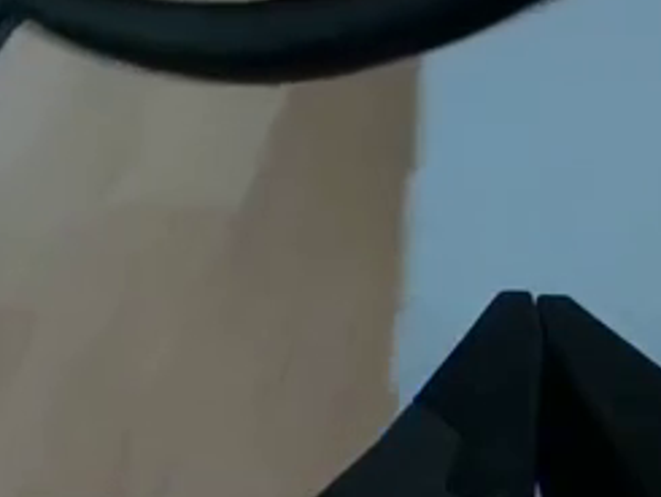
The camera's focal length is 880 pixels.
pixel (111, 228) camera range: 24.7 centimetres
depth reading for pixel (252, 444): 19.6 centimetres
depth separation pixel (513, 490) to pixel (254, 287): 15.7 centimetres
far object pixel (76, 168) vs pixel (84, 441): Pixel (76, 168)
